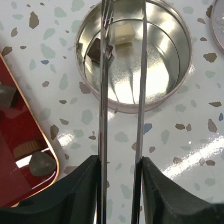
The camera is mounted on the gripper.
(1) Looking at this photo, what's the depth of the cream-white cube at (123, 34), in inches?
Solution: 11.3 in
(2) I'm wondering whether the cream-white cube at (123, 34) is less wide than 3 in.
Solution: yep
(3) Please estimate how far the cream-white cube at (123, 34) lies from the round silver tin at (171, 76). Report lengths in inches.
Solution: 3.4 in
